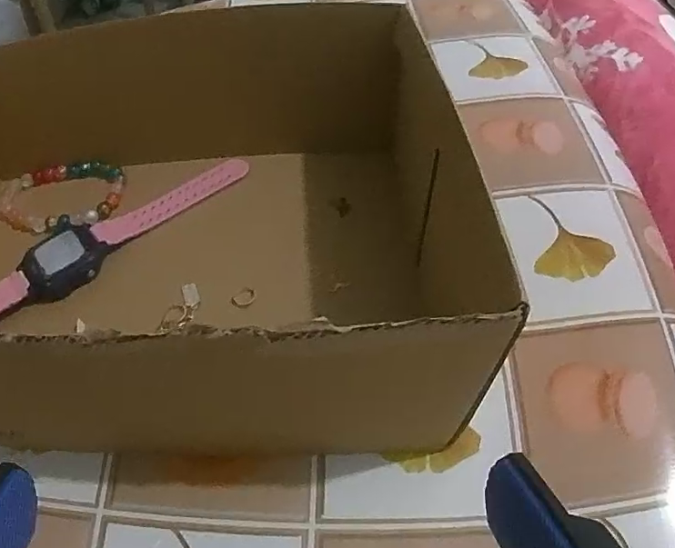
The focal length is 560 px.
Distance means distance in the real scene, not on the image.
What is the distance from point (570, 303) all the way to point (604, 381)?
5.0 centimetres

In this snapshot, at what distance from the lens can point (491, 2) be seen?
19.95 inches

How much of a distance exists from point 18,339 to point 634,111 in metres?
0.474

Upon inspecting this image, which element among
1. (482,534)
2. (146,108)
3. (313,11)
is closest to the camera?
(482,534)

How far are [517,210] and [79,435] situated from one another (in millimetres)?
278

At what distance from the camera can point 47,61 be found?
303 mm

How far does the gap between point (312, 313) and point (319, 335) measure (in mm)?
135

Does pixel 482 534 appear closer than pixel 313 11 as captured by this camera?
Yes

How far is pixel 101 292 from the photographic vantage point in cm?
30.3

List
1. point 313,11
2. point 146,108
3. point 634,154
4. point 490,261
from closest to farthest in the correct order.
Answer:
point 490,261 < point 313,11 < point 146,108 < point 634,154

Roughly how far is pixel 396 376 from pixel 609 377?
0.145 metres

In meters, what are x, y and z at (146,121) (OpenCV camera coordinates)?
(-0.125, -0.104, 0.348)

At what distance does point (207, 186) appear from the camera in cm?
35.5

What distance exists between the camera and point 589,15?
50.1cm

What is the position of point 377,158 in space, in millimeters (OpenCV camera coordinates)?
(29, -79, 378)

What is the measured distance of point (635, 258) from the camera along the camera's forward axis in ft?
1.001

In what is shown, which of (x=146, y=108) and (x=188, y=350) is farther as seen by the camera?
(x=146, y=108)

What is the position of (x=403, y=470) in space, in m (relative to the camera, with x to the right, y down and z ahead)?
(0.032, 0.090, 0.246)

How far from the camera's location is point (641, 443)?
24.0 cm

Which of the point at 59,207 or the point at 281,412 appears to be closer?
the point at 281,412

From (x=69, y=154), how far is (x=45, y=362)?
0.243m

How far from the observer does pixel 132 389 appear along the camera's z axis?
0.185 metres

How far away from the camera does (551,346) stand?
280 mm
